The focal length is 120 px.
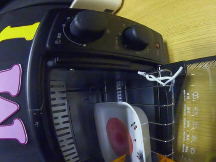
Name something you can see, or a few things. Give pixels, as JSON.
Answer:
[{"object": "toaster oven", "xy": [100, 90]}, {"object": "wire rack", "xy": [160, 116]}]

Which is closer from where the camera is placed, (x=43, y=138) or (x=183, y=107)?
(x=43, y=138)

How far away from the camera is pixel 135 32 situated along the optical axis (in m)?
0.132

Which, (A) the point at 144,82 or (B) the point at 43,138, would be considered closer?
(B) the point at 43,138

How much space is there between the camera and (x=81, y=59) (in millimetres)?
123

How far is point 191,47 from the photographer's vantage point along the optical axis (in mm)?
148

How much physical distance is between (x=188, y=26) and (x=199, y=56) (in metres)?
0.062

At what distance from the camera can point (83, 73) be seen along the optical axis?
0.497 ft

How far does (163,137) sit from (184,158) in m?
0.066

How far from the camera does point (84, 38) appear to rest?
0.115 m

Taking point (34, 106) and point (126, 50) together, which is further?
point (126, 50)

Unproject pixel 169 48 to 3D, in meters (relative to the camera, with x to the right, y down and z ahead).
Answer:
(0.095, -0.067, 0.184)

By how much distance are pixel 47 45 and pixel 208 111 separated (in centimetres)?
20.0

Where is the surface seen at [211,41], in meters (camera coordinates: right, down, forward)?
(0.131, -0.074, 0.120)

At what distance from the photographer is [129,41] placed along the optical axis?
0.452 feet

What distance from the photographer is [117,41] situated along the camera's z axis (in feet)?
0.444

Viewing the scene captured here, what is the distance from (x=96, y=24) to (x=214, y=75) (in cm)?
15.0

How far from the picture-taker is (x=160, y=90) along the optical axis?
0.150 metres
